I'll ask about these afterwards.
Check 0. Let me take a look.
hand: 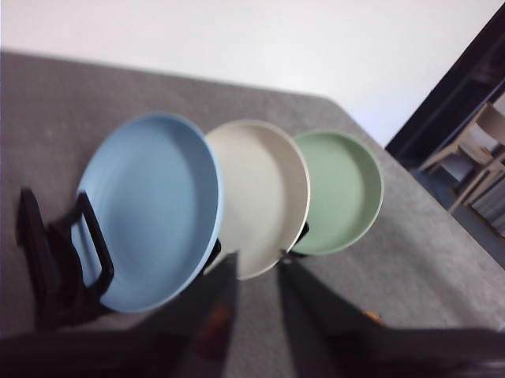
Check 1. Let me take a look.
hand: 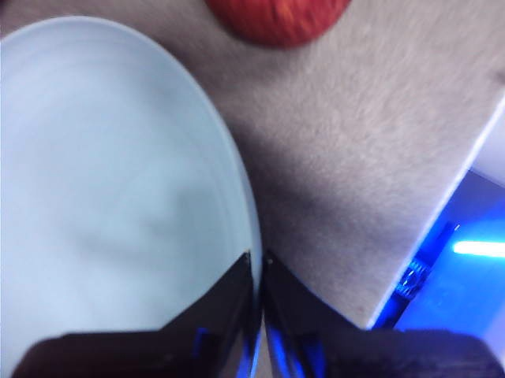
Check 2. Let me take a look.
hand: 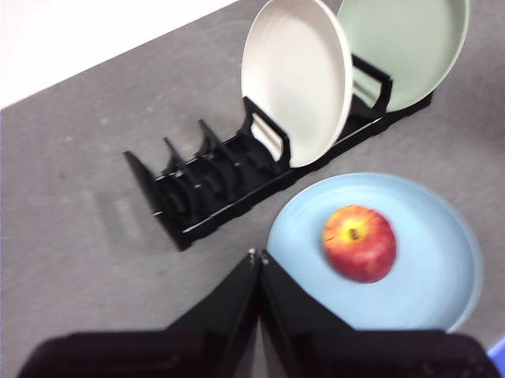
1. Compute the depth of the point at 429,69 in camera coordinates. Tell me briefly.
Approximately 44.1 cm.
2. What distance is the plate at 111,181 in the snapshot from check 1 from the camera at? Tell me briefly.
About 17.8 cm from the camera.
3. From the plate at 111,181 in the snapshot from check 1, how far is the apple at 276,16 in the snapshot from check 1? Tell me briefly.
About 10.9 cm.
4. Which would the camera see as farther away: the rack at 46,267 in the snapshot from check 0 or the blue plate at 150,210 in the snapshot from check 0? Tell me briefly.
It's the blue plate.
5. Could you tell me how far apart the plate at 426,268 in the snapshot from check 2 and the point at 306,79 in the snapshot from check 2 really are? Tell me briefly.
approx 25.0 cm
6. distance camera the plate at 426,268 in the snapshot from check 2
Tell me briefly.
36.1 cm or so.
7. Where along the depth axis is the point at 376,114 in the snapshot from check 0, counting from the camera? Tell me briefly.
The point at 376,114 in the snapshot from check 0 sits about 146.5 cm away.
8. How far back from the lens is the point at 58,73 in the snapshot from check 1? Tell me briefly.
Approximately 16.9 cm.
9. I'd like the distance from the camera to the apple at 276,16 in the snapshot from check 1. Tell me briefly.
Around 15.0 cm.
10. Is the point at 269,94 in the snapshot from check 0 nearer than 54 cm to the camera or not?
Nope
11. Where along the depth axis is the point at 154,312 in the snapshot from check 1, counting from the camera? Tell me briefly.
I'd say 17.2 cm.
